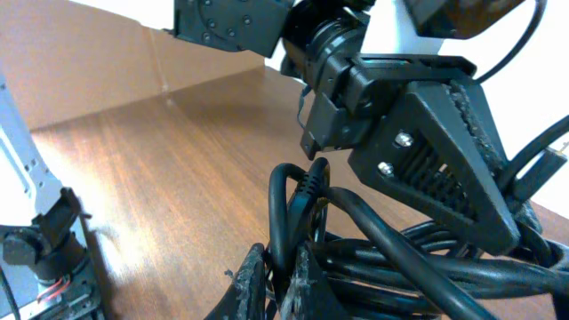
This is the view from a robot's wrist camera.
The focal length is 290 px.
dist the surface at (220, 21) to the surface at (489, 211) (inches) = 7.1
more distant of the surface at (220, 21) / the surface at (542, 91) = surface at (542, 91)
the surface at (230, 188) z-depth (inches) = 24.3
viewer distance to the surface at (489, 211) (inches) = 4.6
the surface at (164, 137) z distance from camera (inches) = 30.2
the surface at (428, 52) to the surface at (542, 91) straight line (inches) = 20.8
